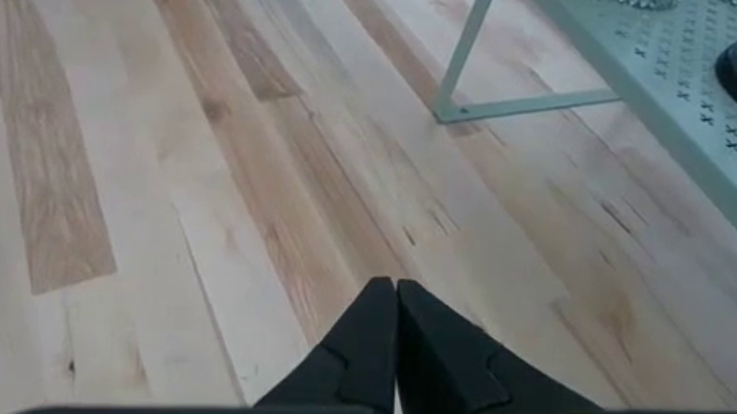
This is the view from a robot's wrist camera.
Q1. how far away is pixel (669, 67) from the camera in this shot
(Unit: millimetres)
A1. Approximately 260 mm.

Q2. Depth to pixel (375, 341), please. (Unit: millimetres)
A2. Approximately 75 mm.

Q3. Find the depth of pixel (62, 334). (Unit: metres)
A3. Approximately 0.276 m.

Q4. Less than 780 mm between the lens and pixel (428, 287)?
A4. Yes.

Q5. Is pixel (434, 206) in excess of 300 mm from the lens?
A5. Yes.

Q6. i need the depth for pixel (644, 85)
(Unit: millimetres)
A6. Approximately 245 mm.

